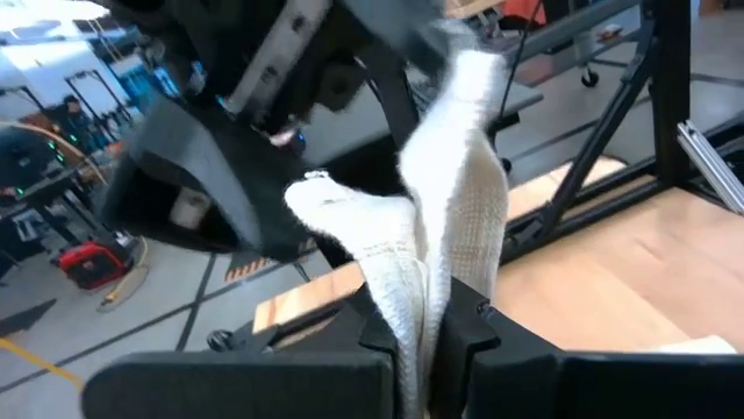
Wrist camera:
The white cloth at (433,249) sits 1.1 in from the gripper's fingertips.
